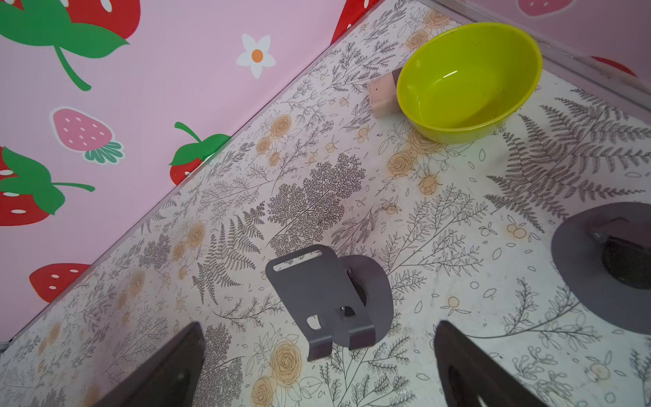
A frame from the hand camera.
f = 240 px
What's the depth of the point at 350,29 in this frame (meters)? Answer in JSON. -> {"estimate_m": 0.393}
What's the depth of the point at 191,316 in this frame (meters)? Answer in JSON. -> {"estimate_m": 0.332}
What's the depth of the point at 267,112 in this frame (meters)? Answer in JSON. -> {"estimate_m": 0.405}
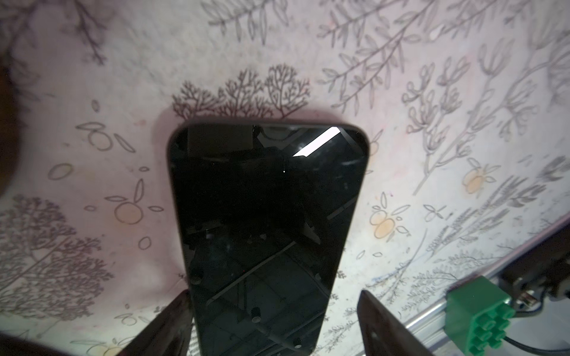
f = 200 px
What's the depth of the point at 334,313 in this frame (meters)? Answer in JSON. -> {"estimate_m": 0.134}
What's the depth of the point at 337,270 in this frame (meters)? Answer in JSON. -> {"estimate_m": 0.108}
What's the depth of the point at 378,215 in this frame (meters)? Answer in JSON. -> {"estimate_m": 0.106}
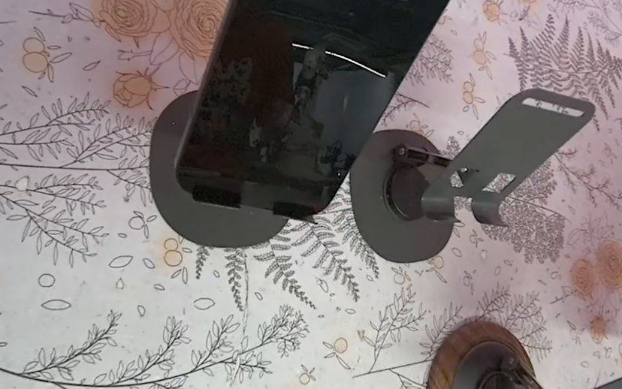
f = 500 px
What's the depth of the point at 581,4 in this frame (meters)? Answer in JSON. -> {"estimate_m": 0.457}
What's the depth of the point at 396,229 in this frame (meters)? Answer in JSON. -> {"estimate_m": 0.323}
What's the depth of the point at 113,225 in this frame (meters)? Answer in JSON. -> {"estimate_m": 0.252}
